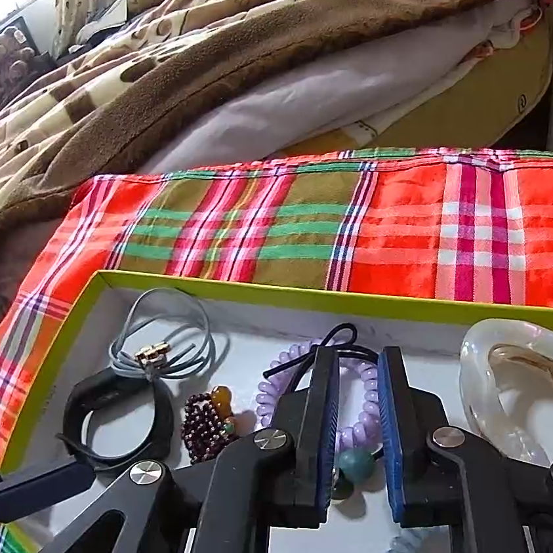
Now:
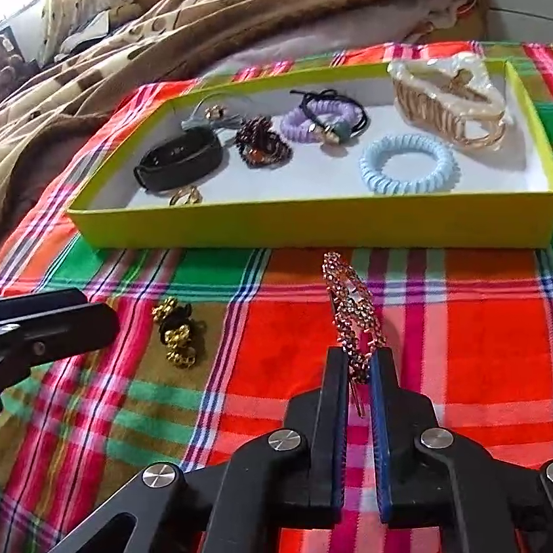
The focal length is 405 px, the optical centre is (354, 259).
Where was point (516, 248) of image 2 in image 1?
out of view
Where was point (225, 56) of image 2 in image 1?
[217, 105]
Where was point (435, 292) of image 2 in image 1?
out of view
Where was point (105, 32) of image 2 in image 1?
[123, 21]
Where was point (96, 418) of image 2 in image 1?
out of view
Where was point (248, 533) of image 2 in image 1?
on the gripper
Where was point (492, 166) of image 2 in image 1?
out of view
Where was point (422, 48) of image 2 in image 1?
[504, 171]
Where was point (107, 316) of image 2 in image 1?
moved
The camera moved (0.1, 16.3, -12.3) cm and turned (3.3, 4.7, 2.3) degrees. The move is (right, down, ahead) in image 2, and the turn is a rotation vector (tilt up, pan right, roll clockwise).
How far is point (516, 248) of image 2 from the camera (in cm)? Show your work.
Match in image 1: out of view, so can't triangulate
Depth ≈ 17.6 cm
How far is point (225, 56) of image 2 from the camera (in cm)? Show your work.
Match in image 1: (217, 105)
Lens distortion: too large to triangulate
Depth ≈ 53.2 cm
